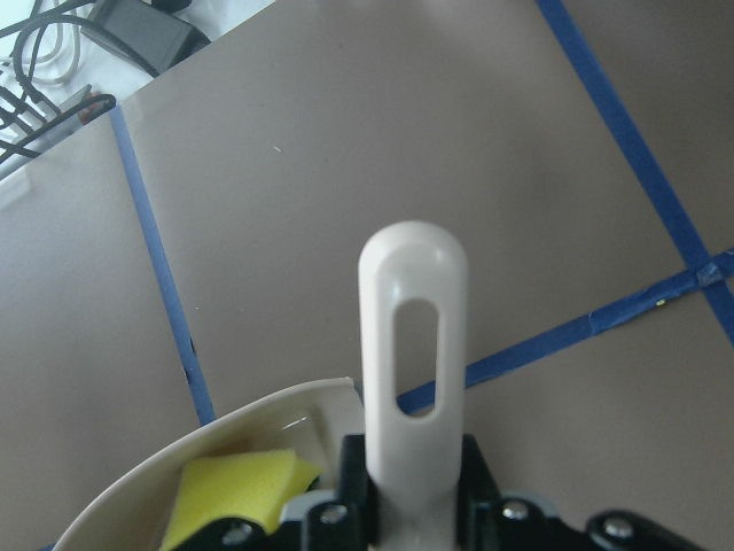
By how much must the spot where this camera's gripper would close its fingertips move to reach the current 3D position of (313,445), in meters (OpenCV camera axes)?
(-0.039, 0.025, 0.102)

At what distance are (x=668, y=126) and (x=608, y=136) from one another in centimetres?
2.5

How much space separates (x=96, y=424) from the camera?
0.307 metres

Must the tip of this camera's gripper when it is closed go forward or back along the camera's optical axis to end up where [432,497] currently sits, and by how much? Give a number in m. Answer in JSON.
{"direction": "back", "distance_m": 0.022}

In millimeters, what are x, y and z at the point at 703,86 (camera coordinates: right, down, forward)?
(148, -84, 233)

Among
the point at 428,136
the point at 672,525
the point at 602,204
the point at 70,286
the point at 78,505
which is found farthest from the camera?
the point at 70,286

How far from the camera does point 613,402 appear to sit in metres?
0.225

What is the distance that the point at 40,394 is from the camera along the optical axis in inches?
12.74

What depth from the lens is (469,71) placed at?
0.268m

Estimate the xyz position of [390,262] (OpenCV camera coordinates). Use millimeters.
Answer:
(5, -4, 129)

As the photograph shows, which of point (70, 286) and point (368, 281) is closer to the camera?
point (368, 281)

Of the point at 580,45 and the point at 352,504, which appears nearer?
the point at 352,504

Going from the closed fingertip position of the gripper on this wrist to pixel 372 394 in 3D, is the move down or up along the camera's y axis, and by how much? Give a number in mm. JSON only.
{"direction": "up", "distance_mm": 28}

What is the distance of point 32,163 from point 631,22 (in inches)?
14.45

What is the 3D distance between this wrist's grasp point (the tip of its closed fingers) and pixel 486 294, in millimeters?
110

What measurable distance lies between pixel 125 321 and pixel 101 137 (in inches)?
4.82

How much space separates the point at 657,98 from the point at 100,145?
31.7 cm

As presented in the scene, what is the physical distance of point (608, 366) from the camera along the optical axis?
0.228m

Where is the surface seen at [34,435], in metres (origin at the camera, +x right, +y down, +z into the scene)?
(-0.201, 0.095, 0.320)

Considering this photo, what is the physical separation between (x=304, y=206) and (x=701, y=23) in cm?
20.5

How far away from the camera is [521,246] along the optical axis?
9.74 inches

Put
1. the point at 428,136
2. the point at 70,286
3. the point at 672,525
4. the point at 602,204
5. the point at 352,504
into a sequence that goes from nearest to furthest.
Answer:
1. the point at 352,504
2. the point at 672,525
3. the point at 602,204
4. the point at 428,136
5. the point at 70,286

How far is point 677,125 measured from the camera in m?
0.234

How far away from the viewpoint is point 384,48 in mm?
285

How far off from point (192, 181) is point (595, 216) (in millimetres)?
220

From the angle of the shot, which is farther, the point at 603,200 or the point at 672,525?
the point at 603,200

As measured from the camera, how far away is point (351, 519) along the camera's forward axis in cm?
11.3
